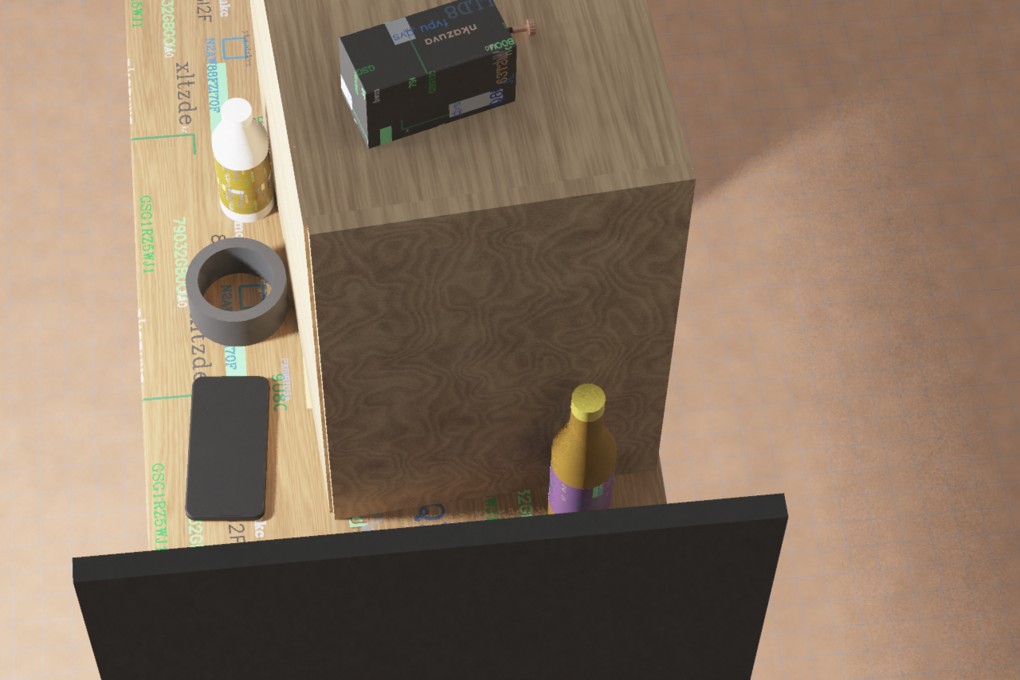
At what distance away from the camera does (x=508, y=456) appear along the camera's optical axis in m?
2.459

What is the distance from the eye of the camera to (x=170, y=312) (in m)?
2.622

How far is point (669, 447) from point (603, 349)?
1.263 m

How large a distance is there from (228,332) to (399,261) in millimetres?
485

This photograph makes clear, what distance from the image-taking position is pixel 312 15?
7.203 ft

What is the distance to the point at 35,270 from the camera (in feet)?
12.143

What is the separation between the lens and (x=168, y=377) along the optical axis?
2.583 meters

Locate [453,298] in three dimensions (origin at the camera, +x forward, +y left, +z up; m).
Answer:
(2.200, 0.048, 0.035)

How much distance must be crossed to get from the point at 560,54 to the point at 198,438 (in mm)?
602

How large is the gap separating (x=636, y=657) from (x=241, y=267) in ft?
2.437

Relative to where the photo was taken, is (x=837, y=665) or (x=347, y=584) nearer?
(x=347, y=584)

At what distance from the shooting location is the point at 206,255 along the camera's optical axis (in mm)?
2601

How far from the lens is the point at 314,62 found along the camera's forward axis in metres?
2.170

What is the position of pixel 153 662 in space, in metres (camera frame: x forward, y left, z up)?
(1.996, 0.274, -0.248)

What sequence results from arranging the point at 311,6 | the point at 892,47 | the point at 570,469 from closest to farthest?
the point at 311,6 → the point at 570,469 → the point at 892,47

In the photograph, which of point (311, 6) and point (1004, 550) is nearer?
point (311, 6)

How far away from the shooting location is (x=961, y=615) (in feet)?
11.296
